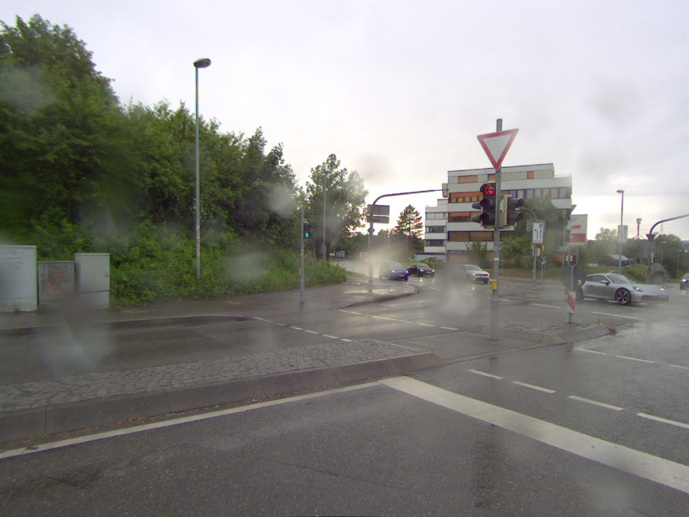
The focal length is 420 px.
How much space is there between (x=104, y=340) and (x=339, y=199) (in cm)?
3752

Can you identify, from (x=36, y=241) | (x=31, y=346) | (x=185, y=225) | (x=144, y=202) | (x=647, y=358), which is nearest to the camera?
(x=647, y=358)

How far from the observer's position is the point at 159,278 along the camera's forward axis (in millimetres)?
13325

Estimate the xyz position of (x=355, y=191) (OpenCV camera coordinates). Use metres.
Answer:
(1.17, -7.22, 47.70)

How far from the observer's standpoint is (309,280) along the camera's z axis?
21829mm

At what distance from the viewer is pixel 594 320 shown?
10.1 m

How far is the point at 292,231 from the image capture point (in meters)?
33.0

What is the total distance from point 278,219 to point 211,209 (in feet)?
20.8

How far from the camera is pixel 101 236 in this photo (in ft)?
46.9

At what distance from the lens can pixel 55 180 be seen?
13.6m

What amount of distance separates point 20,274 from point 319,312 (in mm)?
7496

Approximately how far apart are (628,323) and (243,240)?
17116mm

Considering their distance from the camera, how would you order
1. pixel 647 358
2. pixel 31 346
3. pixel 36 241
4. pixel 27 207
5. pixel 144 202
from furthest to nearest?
pixel 144 202 → pixel 27 207 → pixel 36 241 → pixel 31 346 → pixel 647 358

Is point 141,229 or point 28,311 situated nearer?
point 28,311

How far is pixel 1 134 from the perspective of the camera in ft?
39.1

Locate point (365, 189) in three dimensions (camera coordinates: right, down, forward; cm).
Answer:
(246, -772, 4948)

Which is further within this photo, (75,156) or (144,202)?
(144,202)

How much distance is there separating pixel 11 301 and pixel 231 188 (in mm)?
12026

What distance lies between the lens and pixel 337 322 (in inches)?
410

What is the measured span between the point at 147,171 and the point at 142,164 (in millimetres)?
1302

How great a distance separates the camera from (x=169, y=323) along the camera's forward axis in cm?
968

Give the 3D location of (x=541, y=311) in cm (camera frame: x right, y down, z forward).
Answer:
(486, 126, 1057)

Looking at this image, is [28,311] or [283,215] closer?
[28,311]
